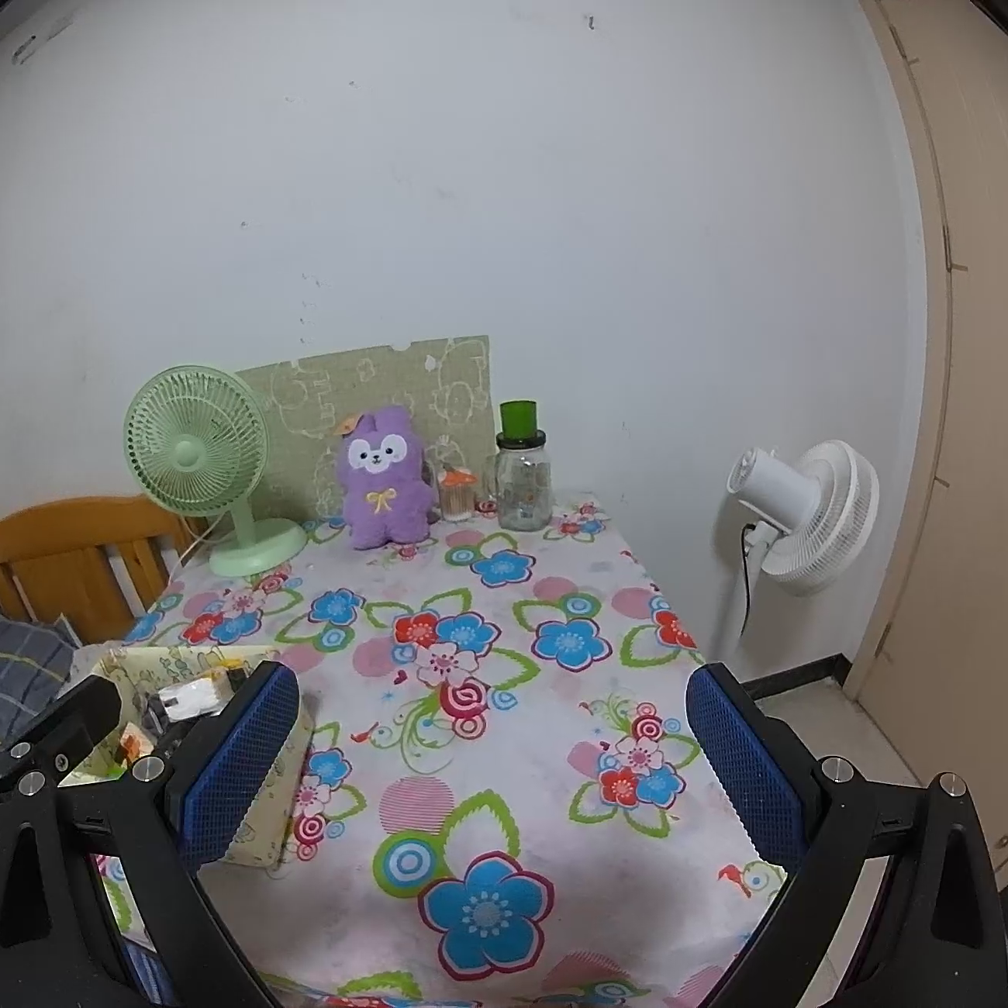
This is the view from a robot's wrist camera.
width of the purple plush toy at pixel [388, 498] (millimeters)? Roughly is fine.
=> 128
distance from camera to the white fan at pixel [815, 509] (millimeters)? Roughly is fine.
=> 671
i need the depth for the purple plush toy at pixel [388, 498]
Give it in millimeters. Roughly is fine.
=> 683
